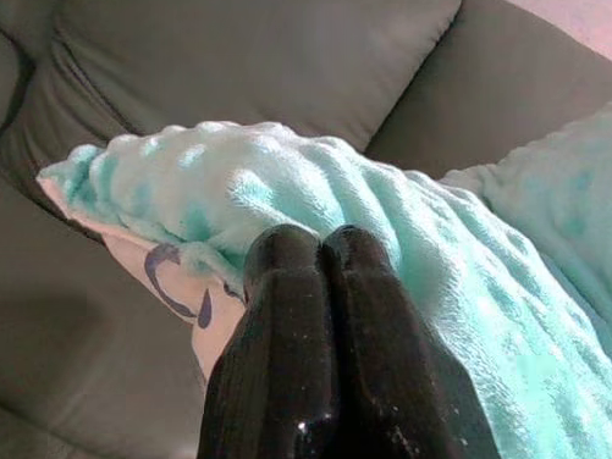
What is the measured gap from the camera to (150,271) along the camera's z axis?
0.141 metres

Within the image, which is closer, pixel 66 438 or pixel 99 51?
pixel 66 438

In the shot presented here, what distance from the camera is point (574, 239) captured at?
17.3 centimetres

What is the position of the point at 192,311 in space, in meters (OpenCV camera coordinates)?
(-0.032, 0.023, 0.137)

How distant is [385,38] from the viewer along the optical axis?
66.1cm

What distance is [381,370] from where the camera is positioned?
6.1cm

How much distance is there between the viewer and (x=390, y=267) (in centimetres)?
8.8

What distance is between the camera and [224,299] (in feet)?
0.413

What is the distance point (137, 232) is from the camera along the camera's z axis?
0.448ft

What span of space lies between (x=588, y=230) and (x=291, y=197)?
111 mm

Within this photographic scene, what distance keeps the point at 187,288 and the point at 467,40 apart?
658 millimetres

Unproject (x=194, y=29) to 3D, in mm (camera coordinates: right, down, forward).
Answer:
(-143, -257, 622)

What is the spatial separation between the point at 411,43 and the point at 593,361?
24.31 inches

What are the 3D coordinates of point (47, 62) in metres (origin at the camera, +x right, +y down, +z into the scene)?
(-0.362, -0.233, 0.667)

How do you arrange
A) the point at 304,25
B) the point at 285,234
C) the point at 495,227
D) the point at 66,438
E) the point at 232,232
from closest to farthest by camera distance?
1. the point at 285,234
2. the point at 232,232
3. the point at 495,227
4. the point at 66,438
5. the point at 304,25

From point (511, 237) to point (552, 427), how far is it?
0.249ft

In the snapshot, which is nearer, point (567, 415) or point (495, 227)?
point (567, 415)

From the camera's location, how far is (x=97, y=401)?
52.0 cm

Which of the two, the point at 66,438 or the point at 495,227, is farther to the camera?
the point at 66,438

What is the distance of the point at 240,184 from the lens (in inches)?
4.84

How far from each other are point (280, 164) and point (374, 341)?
2.88 inches

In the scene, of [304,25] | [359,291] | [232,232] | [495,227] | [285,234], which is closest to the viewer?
[359,291]

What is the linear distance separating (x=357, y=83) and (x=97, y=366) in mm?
486
